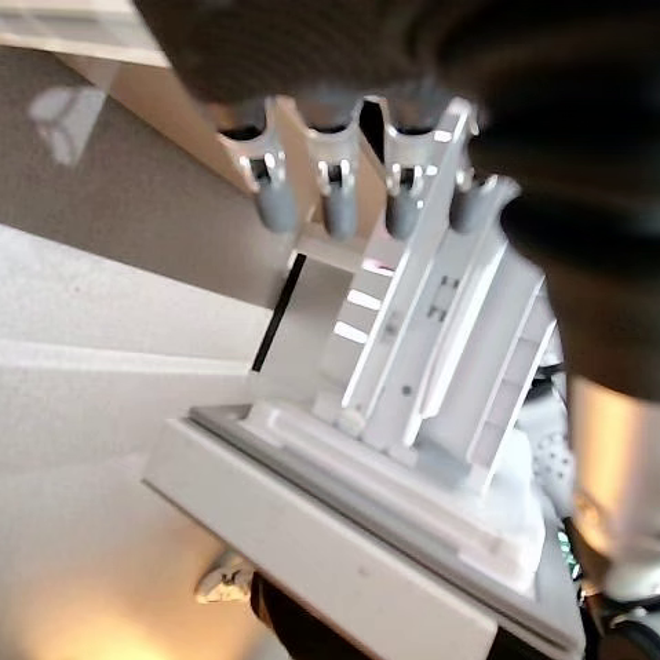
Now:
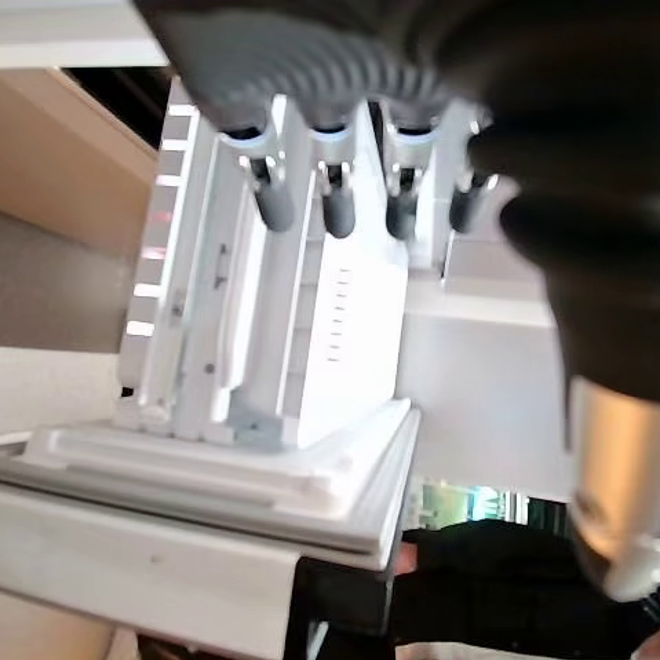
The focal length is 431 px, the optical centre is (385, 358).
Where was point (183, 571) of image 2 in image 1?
[386, 594]
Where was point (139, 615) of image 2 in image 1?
[344, 619]
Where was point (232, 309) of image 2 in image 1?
[444, 343]
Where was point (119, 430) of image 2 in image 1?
[317, 421]
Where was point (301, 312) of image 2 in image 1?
[513, 366]
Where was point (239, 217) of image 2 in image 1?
[474, 254]
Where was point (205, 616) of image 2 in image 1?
[399, 643]
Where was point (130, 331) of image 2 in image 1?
[338, 331]
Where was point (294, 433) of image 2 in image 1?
[480, 482]
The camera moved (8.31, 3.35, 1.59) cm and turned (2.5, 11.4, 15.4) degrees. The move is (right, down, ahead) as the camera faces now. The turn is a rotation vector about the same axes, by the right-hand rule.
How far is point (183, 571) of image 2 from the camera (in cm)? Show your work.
In image 1: (386, 594)
Lens distortion: small
With the camera's turn undone = (386, 594) rotated by (-2.5, -11.4, -15.4) degrees = (367, 623)
Parallax in x = 367 − 183 = 184 px
Pixels from centre = 367 − 385 = -18 px
Depth = (focal length × move right − pixels from centre × move ahead) ÷ parallax = (431 × 8.31 − (-18) × 1.59) ÷ 184 = (3581.61 − (-28.62)) ÷ 184 = 3610.23 ÷ 184 = 19.6 cm
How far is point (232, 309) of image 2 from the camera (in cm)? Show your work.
In image 1: (444, 343)
Lens distortion: small
With the camera's turn undone = (444, 343) rotated by (-2.5, -11.4, -15.4) degrees = (355, 358)
Parallax in x = 355 − 232 = 123 px
Pixels from centre = 355 − 385 = -30 px
Depth = (focal length × move right − pixels from centre × move ahead) ÷ parallax = (431 × 8.31 − (-30) × 1.59) ÷ 123 = (3581.61 − (-47.7)) ÷ 123 = 3629.31 ÷ 123 = 29.5 cm
